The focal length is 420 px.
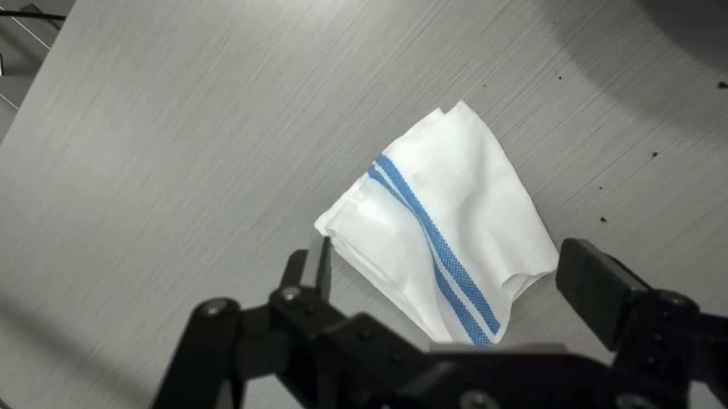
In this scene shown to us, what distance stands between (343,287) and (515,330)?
146 mm

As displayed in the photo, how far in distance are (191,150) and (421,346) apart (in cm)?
26.4

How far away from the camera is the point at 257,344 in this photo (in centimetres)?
10.9

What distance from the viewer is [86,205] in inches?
15.31

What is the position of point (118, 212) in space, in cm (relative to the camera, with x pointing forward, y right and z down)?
(38.4, -22.8, 0.6)

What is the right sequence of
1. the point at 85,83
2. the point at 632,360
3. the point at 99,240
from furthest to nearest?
the point at 99,240 → the point at 85,83 → the point at 632,360

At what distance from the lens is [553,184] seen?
0.310 meters

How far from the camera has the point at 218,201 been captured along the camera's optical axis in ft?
1.189

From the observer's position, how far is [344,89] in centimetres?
31.5

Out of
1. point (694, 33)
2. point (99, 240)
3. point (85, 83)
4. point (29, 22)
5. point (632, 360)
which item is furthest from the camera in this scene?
point (29, 22)

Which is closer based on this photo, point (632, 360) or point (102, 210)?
point (632, 360)

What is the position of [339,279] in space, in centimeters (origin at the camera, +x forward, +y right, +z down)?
(36.8, -2.3, 6.5)

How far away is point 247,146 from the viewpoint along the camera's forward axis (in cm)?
34.2

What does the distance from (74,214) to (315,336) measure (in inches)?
15.64

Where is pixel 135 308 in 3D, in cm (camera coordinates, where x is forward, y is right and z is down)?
(41.6, -22.9, 10.2)

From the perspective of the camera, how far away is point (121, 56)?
13.30 inches

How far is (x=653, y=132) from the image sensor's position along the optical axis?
285 mm

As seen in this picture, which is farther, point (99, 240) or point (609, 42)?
point (99, 240)

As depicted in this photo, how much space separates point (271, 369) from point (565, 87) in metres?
0.273

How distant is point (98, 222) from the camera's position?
15.42 inches

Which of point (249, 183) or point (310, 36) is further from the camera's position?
point (249, 183)

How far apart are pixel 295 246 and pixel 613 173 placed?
25.4 cm

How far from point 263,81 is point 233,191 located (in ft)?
0.316
